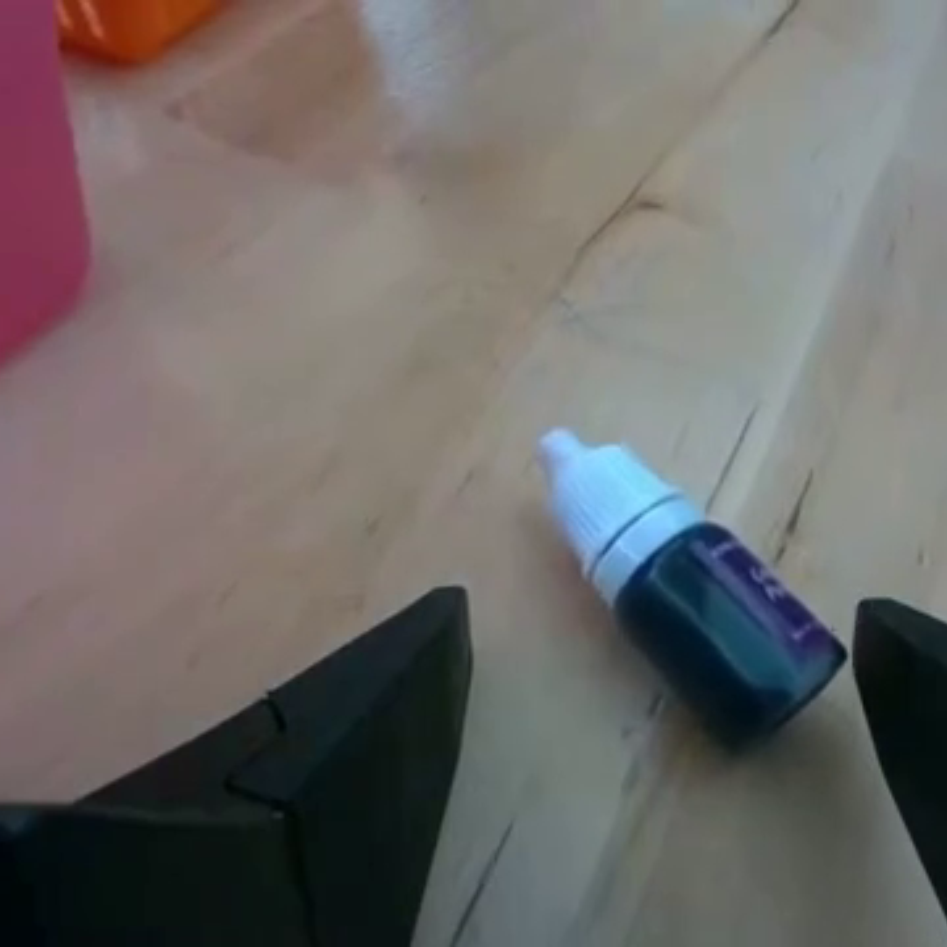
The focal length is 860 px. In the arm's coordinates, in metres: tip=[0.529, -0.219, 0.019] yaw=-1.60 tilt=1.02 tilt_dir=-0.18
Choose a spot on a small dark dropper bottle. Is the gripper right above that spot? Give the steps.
Small dark dropper bottle: pixel (690, 585)
Spot straight below the gripper: (664, 629)
Offset right in the picture ≈ 0.000 m
Offset up in the picture ≈ 0.002 m
Picture right, in the arm's axes = (cos(yaw), sin(yaw)) = (cos(-1.60), sin(-1.60)) = (-0.029, -1.000)
Picture up, in the arm's axes = (-sin(yaw), cos(yaw)) = (1.000, -0.029)
Move = offset right × picture right + offset up × picture up = 0.000 × (-0.029, -1.000) + 0.002 × (1.000, -0.029) = (0.002, 0.000) m
Goal = tip + move = (0.529, -0.219) + (0.002, 0.000) = (0.531, -0.219) m
Distance to move = √(0.002² + 0.000²) = 0.002 m
Lined up (within 0.02 m)? 0.002 < 0.02, so yes
